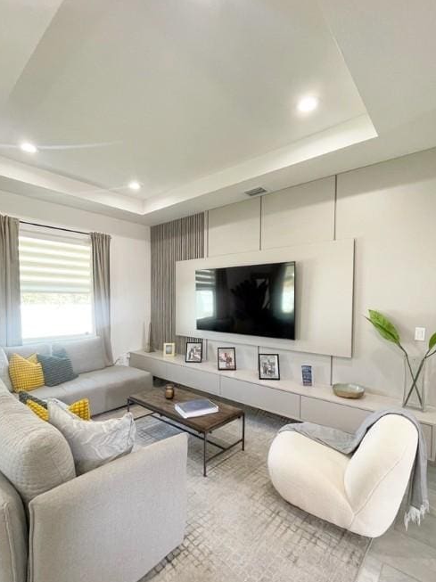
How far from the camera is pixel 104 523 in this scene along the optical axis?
1.09 m

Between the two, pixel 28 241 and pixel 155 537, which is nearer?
pixel 155 537

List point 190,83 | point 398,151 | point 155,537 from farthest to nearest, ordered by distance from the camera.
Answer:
point 398,151 > point 190,83 > point 155,537

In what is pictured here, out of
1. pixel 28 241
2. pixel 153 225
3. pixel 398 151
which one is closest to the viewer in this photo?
pixel 398 151

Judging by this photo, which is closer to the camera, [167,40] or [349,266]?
[167,40]

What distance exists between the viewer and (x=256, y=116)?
2353 millimetres

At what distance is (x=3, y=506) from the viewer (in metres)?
0.92

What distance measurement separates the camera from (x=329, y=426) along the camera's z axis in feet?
8.38

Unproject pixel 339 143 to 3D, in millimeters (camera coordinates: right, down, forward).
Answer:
(1014, -1233, 2487)

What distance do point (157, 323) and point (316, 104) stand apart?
366 centimetres

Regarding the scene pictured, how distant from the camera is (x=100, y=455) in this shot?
1.24m

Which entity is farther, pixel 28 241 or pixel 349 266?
pixel 28 241

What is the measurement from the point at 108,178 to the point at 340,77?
2613 mm

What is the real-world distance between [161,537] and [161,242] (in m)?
4.00

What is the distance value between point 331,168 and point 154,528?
3.14 m

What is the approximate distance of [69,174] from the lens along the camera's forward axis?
3.36 metres

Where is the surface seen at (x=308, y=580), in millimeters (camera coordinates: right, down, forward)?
(463, 1485, 1342)

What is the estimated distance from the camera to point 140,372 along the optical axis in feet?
12.4

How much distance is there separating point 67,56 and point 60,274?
2.67 meters

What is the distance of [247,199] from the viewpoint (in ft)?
12.0

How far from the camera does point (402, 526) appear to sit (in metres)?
1.75

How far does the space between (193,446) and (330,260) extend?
2327mm

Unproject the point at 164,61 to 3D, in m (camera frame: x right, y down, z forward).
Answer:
(-0.34, -1.42, 1.83)
